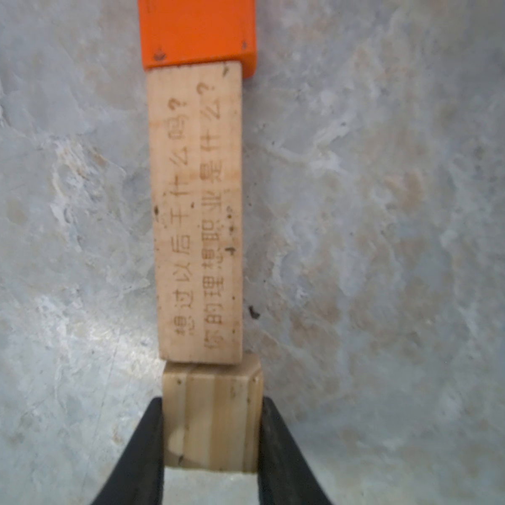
Input: In this image, how far are the gripper's fingertips from the orange block @ (195, 30)?
Options: 0.01 m | 0.11 m | 0.02 m | 0.05 m
Output: 0.11 m
Input: What's the fingertip-to-target distance if the target is the engraved tan block @ (198, 210)?
Options: 0.06 m | 0.10 m | 0.15 m
Output: 0.06 m
